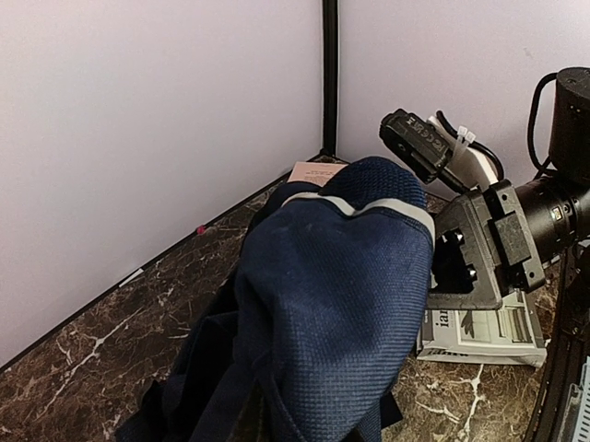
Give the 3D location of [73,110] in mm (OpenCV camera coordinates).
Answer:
(-332, -174, 392)

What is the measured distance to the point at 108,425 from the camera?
0.338 m

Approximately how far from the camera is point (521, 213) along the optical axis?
0.143m

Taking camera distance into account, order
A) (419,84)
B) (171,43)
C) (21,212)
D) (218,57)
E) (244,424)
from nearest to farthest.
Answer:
(244,424)
(21,212)
(171,43)
(218,57)
(419,84)

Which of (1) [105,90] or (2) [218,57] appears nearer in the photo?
(1) [105,90]

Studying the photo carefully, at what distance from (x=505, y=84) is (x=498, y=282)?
62.3cm

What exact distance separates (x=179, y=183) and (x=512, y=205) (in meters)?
0.583

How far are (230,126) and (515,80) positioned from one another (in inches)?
25.29

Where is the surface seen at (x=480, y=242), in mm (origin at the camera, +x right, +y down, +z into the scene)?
(113, 12, 161)

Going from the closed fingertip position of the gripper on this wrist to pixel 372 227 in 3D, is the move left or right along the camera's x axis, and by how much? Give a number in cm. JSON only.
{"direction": "right", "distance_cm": 2.4}

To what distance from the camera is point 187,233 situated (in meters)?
0.677

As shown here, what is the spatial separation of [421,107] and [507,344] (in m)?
0.587

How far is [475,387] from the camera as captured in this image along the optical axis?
0.361 m

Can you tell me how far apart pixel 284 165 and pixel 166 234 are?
1.232ft

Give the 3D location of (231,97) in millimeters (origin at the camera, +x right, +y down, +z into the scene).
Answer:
(-117, -264, 626)

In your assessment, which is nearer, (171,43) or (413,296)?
(413,296)

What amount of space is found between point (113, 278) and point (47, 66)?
1.355 ft

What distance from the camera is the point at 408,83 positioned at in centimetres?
70.6

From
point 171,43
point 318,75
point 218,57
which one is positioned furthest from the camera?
point 318,75

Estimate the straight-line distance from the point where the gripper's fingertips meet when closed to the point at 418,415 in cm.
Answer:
36.9

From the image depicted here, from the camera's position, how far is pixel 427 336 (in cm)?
40.8

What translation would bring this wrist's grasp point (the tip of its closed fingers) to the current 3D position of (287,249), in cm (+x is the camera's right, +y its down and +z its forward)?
(-0.2, -4.6, 0.2)

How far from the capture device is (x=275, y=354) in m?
0.070

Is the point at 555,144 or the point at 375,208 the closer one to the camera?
the point at 375,208

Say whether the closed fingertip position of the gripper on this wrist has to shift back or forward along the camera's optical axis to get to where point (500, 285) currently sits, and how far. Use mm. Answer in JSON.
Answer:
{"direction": "forward", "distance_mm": 62}

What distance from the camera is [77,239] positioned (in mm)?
476

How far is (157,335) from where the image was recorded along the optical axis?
1.531 feet
